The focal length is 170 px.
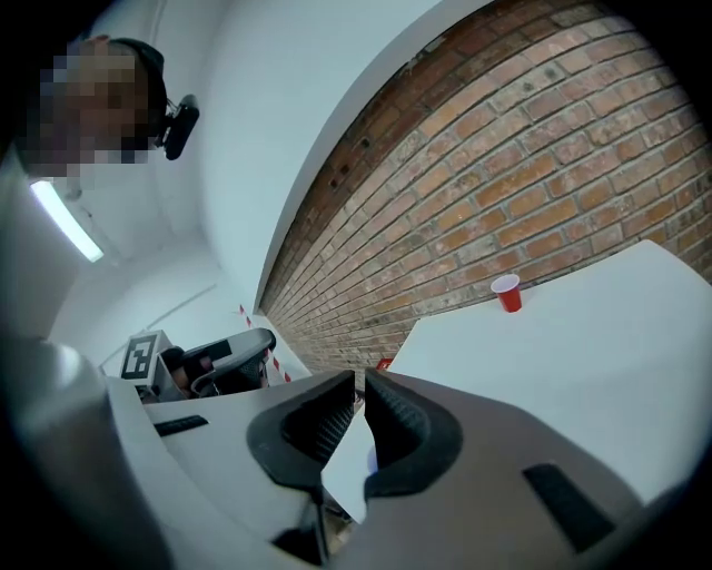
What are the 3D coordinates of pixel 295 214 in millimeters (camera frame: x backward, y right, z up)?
(-756, -315, 346)

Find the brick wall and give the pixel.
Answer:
[535,167]

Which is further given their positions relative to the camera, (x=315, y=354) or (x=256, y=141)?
(x=315, y=354)

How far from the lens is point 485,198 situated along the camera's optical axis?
360 millimetres

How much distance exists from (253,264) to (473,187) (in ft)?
4.633

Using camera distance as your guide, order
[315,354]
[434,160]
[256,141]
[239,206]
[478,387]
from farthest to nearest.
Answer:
[315,354]
[239,206]
[256,141]
[434,160]
[478,387]

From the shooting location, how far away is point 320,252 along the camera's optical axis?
2.819ft

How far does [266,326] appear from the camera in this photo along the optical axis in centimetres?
239.4

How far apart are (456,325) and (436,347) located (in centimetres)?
10.0

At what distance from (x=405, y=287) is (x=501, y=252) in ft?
1.166

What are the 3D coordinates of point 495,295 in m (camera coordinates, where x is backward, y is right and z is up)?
(-0.451, 0.426, -0.031)

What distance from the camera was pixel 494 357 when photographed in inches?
11.62

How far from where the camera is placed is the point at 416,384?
82 mm

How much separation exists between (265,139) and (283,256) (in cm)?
75.6

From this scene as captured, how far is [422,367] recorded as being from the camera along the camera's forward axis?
423mm

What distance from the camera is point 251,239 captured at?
39.18 inches

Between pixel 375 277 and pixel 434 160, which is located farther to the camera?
pixel 375 277

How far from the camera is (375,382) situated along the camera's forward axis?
0.301ft
